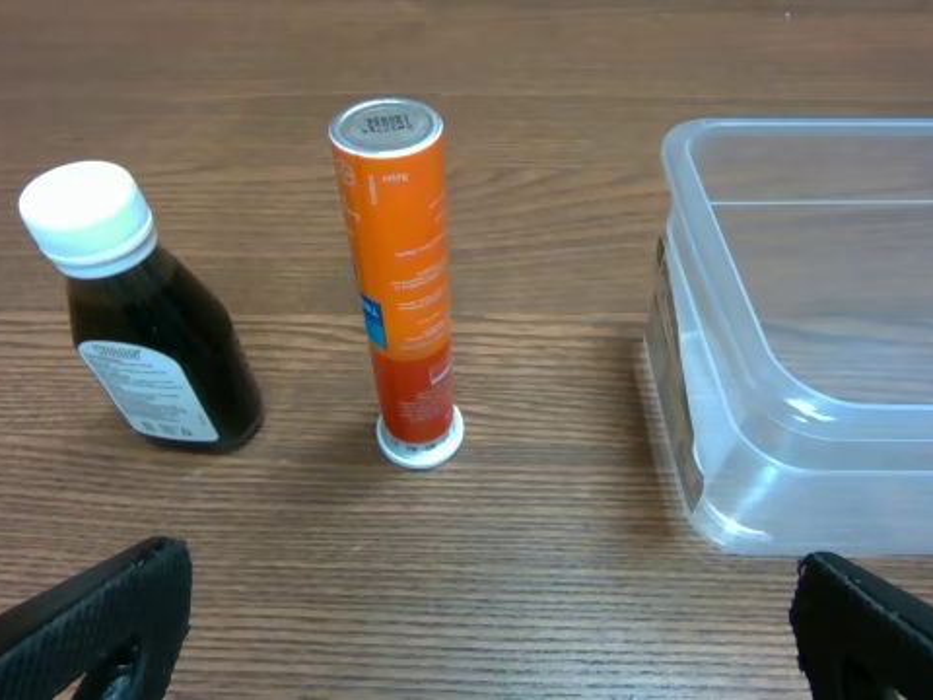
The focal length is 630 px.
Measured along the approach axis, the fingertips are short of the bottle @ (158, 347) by 4 inches.
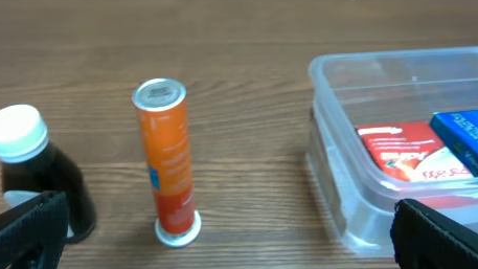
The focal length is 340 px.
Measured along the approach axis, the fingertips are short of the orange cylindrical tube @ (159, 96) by 4 inches.
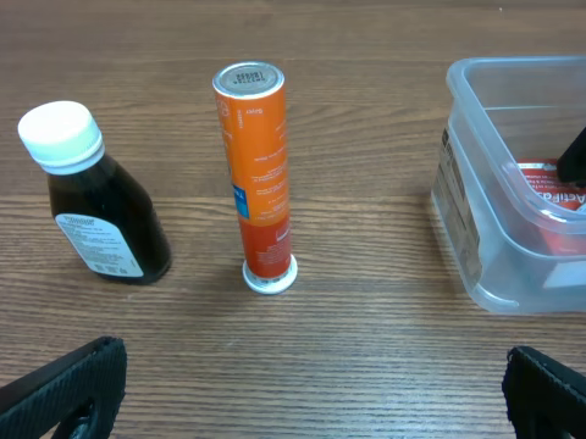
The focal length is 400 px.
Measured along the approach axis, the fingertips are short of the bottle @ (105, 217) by 4 inches.
